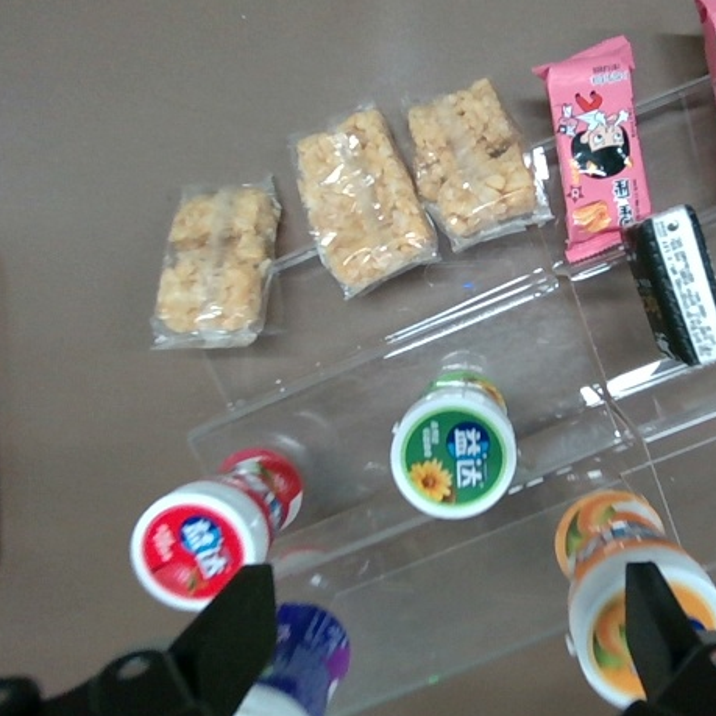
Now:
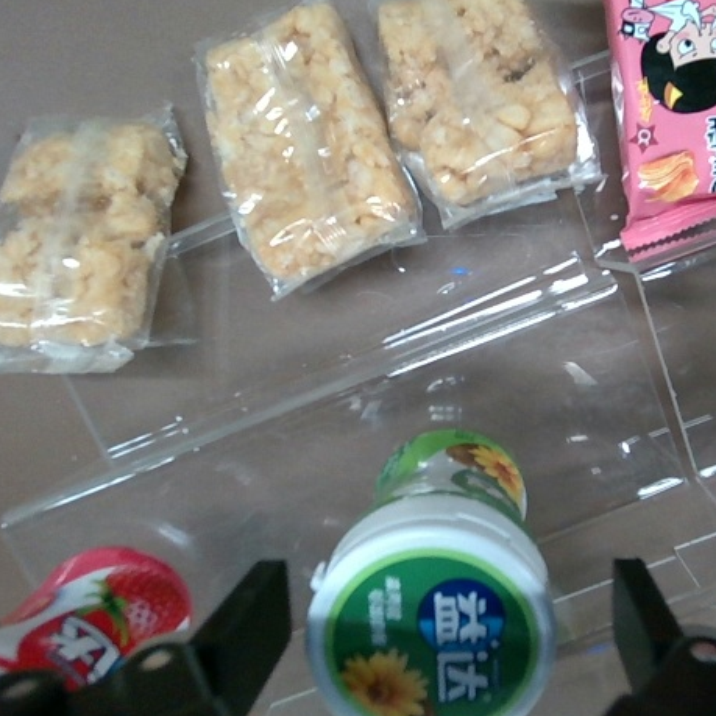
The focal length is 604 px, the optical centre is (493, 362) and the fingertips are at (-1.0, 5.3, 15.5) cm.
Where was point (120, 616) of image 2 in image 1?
[270, 480]
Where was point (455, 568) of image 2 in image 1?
[464, 416]
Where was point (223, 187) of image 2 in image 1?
[310, 228]
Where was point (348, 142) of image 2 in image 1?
[392, 199]
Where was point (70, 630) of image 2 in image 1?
[251, 479]
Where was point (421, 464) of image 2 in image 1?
[443, 383]
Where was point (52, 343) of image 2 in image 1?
[207, 330]
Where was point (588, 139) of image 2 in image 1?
[542, 194]
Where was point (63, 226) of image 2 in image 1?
[212, 256]
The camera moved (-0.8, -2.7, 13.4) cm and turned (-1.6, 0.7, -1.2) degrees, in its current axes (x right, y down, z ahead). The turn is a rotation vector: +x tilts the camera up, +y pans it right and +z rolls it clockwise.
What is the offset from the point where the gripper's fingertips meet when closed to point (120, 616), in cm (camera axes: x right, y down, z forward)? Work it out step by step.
Match in image 1: (270, 480)
Lens distortion: small
Corrected for the turn = (270, 480) rotated by (1.6, -0.7, 1.2) degrees = (260, 458)
Shift in y = 458 - 616 = -158 px
Pixels from centre = 458 - 362 = 96 px
Depth = (focal length · move down - pixels from centre · move ahead) / shift = (604 · (-2.7) - 96 · 13.4) / (-158) = (-1630.8 - 1286.4) / (-158) = -2917.2 / (-158) = 18.5 cm
Right of the camera ≈ -11.6 cm
Down from the camera ≈ 7.9 cm
From the fingertips = (right, down, depth) - fingertips = (-11.6, 7.9, 18.5) - (-1.0, 5.3, 15.5) = (-10.6, 2.6, 3.0) cm
If I closed now, would that point be between the fingertips? no
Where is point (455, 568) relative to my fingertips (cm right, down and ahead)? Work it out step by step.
Match in image 1: (464, 416)
Lens distortion: small
Corrected for the turn = (464, 416) rotated by (1.6, -0.7, 1.2) degrees = (456, 398)
Shift in y = 398 - 568 = -170 px
Pixels from centre = 398 - 362 = 36 px
Depth = (focal length · move down - pixels from centre · move ahead) / shift = (604 · (-2.7) - 36 · 13.4) / (-170) = (-1630.8 - 482.4) / (-170) = -2113.2 / (-170) = 12.4 cm
Right of the camera = (x - centre x) · depth / focal length = (455 - 493) · 12.4 / 604 = -0.8 cm
Down from the camera = (y - centre y) · depth / focal length = (568 - 362) · 12.4 / 604 = 4.2 cm
From the fingertips = (right, down, depth) - fingertips = (-0.8, 4.2, 12.4) - (-1.0, 5.3, 15.5) = (0.2, -1.1, -3.1) cm
If I closed now, would that point be between the fingertips? maybe
